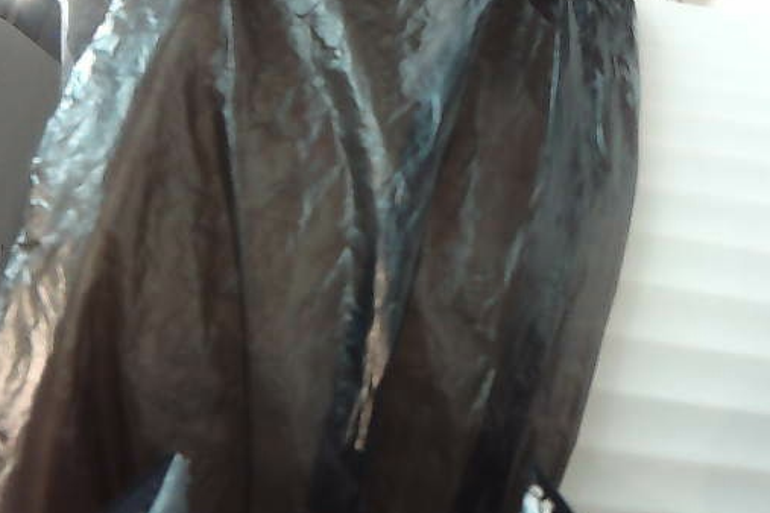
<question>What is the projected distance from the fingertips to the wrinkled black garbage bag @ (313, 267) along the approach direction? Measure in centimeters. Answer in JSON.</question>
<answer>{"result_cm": 2.1}</answer>
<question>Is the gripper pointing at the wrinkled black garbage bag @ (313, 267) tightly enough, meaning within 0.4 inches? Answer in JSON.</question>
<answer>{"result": false}</answer>
